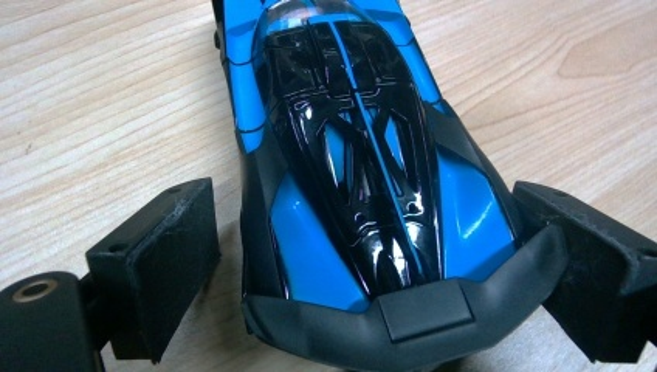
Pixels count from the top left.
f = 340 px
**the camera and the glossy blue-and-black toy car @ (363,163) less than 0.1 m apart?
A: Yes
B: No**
A

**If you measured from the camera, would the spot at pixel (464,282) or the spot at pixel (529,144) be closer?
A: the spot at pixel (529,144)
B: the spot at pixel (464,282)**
B

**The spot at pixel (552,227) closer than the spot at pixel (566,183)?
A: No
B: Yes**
B

